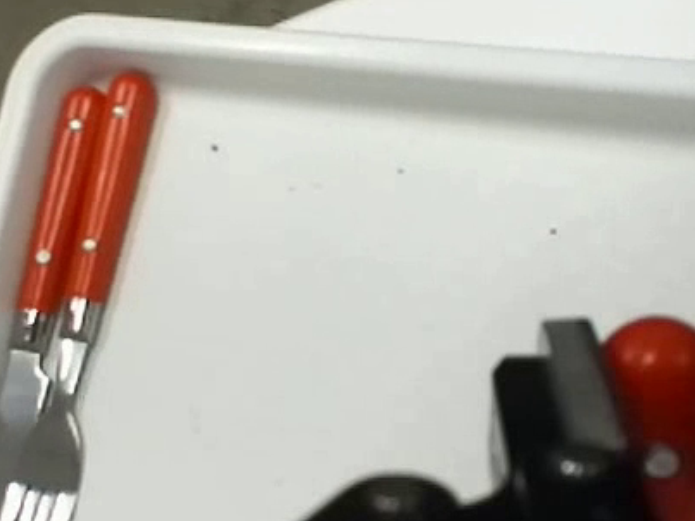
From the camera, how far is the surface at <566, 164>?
The surface at <566, 164> sits about 16.3 inches away.
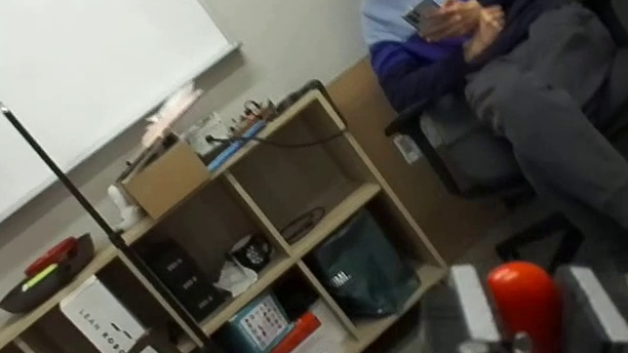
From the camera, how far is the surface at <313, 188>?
The surface at <313, 188> sits about 91.3 inches away.
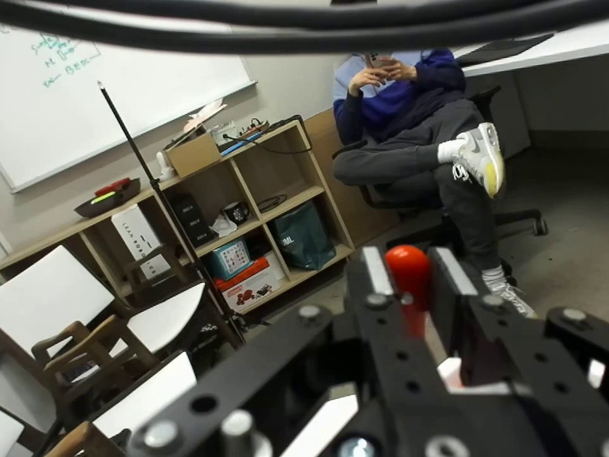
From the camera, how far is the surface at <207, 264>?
The surface at <207, 264> sits about 83.1 inches away.
